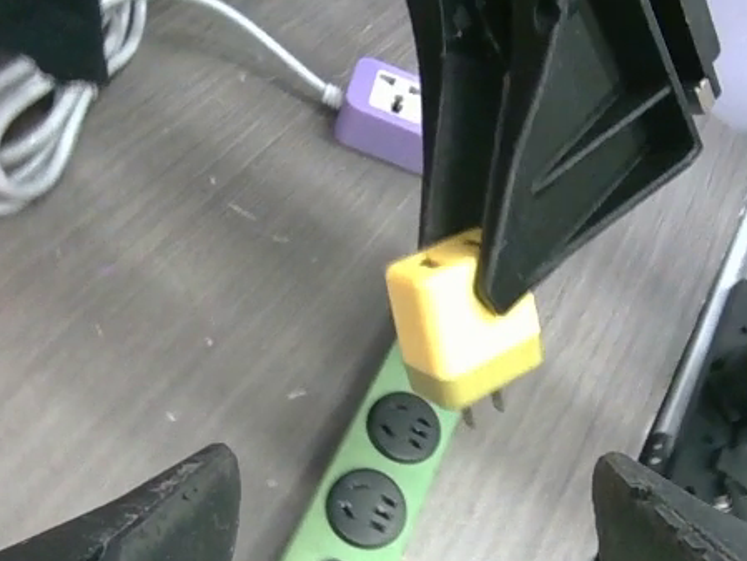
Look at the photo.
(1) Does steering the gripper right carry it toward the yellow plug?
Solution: yes
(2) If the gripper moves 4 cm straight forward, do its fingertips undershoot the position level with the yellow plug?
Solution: yes
